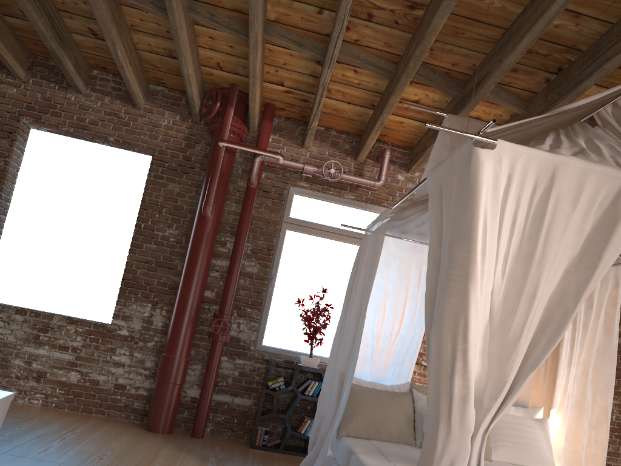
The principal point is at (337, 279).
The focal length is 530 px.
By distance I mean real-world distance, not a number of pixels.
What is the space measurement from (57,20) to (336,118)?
262 centimetres

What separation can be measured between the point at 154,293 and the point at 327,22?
3.03 meters

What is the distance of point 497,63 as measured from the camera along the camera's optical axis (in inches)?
148

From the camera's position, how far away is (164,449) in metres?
4.43

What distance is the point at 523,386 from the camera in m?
2.16

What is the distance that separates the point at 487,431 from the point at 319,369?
3.32 metres

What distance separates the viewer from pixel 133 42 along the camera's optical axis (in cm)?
476

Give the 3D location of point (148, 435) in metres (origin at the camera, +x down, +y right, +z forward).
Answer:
(1.40, -1.69, 4.80)

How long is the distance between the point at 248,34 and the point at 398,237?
1.92 meters

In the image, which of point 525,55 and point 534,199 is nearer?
point 534,199

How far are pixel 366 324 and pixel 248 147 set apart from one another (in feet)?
6.77

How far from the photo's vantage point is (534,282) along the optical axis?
219cm

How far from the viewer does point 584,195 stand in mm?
2256

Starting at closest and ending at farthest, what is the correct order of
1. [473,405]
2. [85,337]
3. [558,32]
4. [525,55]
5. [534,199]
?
[473,405]
[534,199]
[558,32]
[525,55]
[85,337]

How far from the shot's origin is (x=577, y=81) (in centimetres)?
380

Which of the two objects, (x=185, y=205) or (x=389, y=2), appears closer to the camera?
(x=389, y=2)

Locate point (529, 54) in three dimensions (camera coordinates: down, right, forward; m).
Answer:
(-1.66, 1.41, 3.95)

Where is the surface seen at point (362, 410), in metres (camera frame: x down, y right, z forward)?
(0.97, 0.20, 3.97)

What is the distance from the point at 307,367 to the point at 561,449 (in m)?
2.36

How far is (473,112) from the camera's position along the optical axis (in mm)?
4897

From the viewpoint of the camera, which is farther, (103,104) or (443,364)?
(103,104)

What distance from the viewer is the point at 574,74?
12.7 ft

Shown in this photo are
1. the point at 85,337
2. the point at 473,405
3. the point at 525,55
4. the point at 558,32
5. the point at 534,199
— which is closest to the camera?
the point at 473,405
